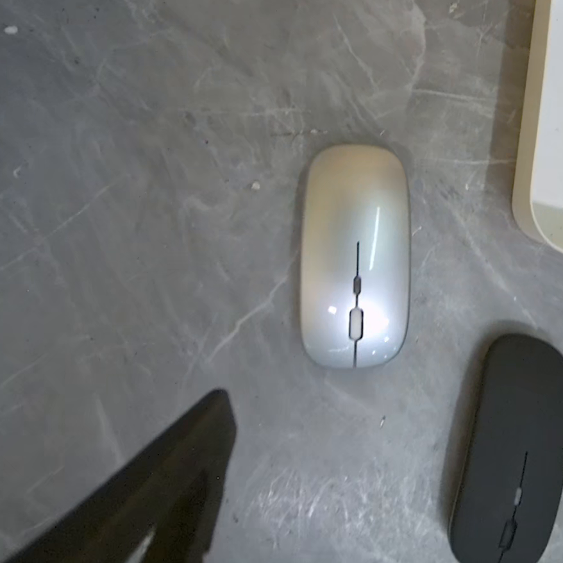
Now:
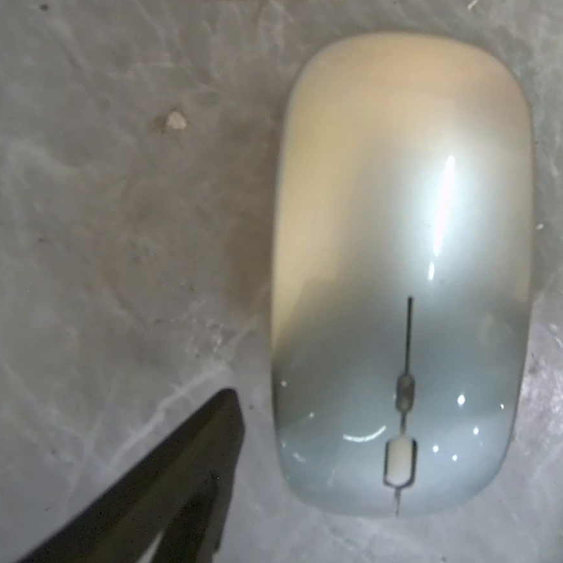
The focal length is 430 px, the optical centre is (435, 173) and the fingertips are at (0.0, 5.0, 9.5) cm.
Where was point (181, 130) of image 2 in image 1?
[257, 189]
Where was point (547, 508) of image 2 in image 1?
[439, 384]
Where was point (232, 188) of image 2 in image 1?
[278, 214]
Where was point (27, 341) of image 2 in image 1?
[179, 290]
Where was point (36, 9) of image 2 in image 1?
[203, 143]
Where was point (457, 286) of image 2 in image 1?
[378, 247]
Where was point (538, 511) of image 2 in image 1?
[434, 386]
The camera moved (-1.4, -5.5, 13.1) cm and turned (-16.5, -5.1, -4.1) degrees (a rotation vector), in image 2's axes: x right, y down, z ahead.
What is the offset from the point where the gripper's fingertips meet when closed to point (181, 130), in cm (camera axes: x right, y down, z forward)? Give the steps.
In image 1: (257, 189)
Lens distortion: small
Corrected for the turn = (257, 189) rotated by (16.5, 5.1, 4.1) degrees = (299, 53)
Parallax in x = 299 - 181 = 118 px
Pixels from centre = 299 - 435 = -136 px
Depth = (focal length * move right - pixels from centre * move ahead) / parallax = (430 * (-1.4) - (-136) * 13.1) / 118 = (-602 - (-1781.6)) / 118 = 1179.6 / 118 = 10.0 cm
Right of the camera = (x - centre x) * depth / focal length = (181 - 435) * 10.0 / 430 = -5.9 cm
Down from the camera = (y - centre y) * depth / focal length = (130 - 173) * 10.0 / 430 = -1.0 cm
From the fingertips = (right, down, depth) - fingertips = (-5.9, -1.0, 10.0) - (0.0, 5.0, 9.5) = (-5.9, -6.0, 0.5) cm
Between the fingers? no
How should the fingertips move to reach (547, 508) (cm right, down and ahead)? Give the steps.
In image 1: (439, 384)
Lens distortion: small
Corrected for the turn = (439, 384) rotated by (16.5, 5.1, 4.1) degrees = (466, 248)
Parallax in y = 248 - 508 = -260 px
Pixels from centre = 248 - 173 = 75 px
Depth = (focal length * move down - pixels from centre * move ahead) / parallax = (430 * (-5.5) - 75 * 13.1) / (-260) = (-2365 - 982.5) / (-260) = -3347.5 / (-260) = 12.9 cm
Right of the camera: about 3.3 cm
Down from the camera: about 9.5 cm
From the fingertips = (right, down, depth) - fingertips = (3.3, 9.5, 12.9) - (0.0, 5.0, 9.5) = (3.3, 4.5, 3.4) cm
Between the fingers? no
